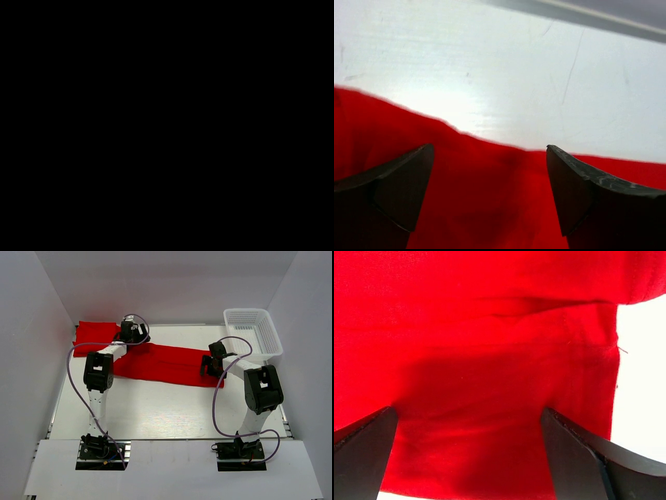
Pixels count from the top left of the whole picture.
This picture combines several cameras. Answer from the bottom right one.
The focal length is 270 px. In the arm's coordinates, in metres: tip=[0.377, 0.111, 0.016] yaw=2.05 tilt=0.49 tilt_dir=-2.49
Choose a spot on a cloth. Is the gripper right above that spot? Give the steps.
Cloth: pixel (466, 317)
Going straight down, the gripper lands at: (469, 410)
Error right in the image: about -0.001 m
Error up in the image: about 0.051 m
Image right, in the arm's axes = (cos(yaw), sin(yaw)) = (cos(2.05), sin(2.05)) = (-0.461, 0.887)
Image up, in the arm's axes = (-sin(yaw), cos(yaw)) = (-0.887, -0.461)
Move = error right * image right + error up * image up = -0.001 * (-0.461, 0.887) + 0.051 * (-0.887, -0.461) = (-0.045, -0.024) m
Goal = tip + move = (0.377, 0.111) + (-0.045, -0.024) = (0.332, 0.087) m
Length of the move = sqrt((-0.045)^2 + (-0.024)^2) = 0.051 m
Lined up (within 0.02 m)? 0.051 >= 0.02, so no
